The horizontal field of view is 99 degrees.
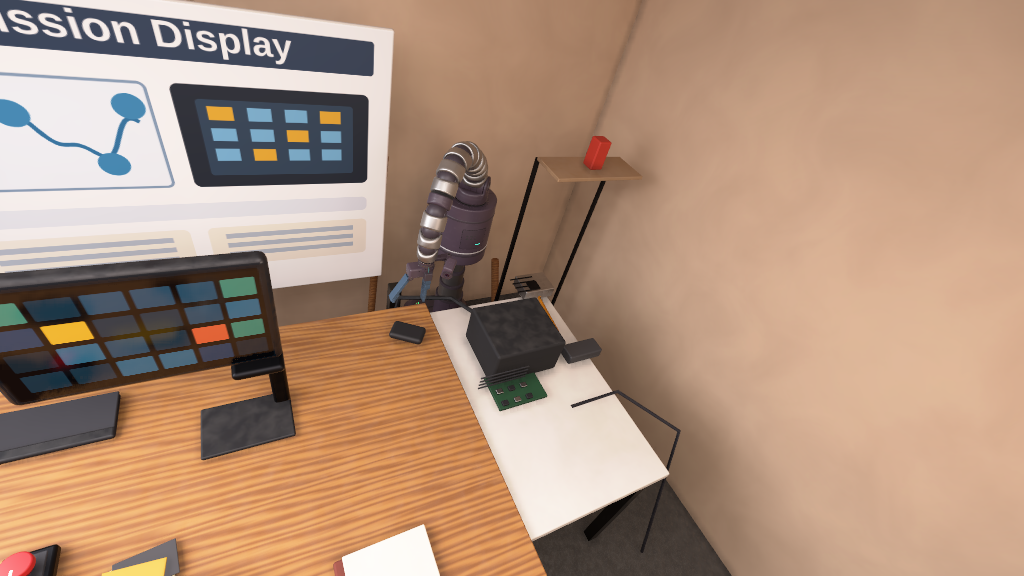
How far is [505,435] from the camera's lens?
5.386ft

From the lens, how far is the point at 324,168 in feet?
5.808

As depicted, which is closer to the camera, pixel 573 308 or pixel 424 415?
pixel 424 415

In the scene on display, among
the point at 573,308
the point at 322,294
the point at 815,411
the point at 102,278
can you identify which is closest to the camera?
the point at 102,278

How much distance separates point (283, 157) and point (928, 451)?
246.9cm

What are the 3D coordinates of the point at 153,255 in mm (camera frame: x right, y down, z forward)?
(-1393, -126, 1711)

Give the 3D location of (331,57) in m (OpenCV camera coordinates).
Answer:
(-0.621, -0.793, 1.515)

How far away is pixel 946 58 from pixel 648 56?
1.200 metres

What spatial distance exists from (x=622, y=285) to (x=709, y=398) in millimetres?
777

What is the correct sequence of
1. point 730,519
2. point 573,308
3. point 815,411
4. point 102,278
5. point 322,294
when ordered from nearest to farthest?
point 102,278 → point 815,411 → point 730,519 → point 322,294 → point 573,308

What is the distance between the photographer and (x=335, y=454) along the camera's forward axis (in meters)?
1.432

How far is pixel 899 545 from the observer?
1.550 metres

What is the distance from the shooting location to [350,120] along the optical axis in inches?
66.39

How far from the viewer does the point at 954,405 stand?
136.8 cm

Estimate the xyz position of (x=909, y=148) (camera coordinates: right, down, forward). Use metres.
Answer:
(1.243, -0.436, 1.377)

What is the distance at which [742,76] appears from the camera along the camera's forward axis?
1.806 metres

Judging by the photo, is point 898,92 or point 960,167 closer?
point 960,167

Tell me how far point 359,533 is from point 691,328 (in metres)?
1.711

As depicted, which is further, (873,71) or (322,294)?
(322,294)

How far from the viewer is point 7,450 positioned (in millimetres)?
1214

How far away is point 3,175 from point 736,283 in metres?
2.648

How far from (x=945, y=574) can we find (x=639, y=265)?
1.636 m

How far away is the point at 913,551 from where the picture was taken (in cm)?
151.6
